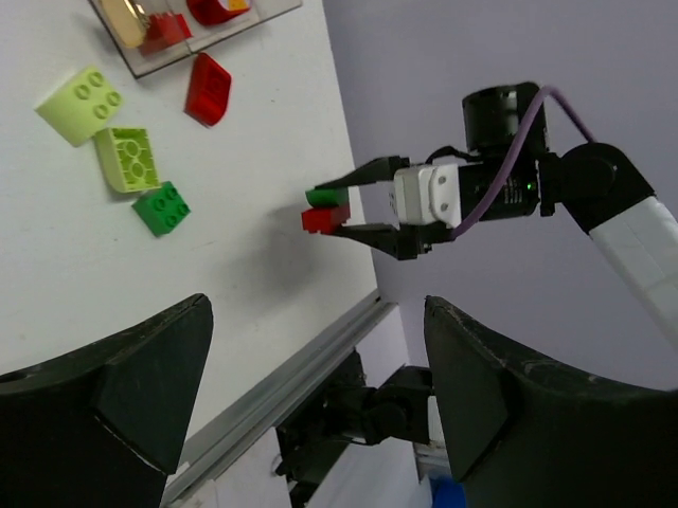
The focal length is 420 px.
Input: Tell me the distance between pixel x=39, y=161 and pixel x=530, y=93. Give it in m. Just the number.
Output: 0.39
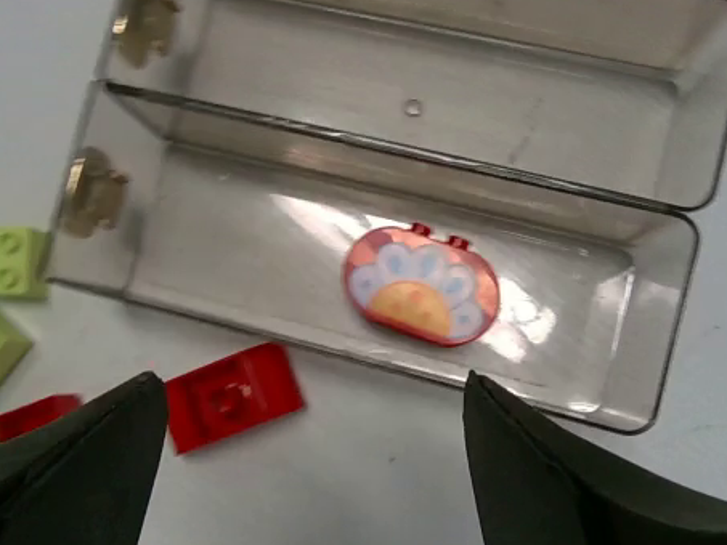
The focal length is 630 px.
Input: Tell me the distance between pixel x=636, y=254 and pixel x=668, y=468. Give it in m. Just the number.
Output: 0.09
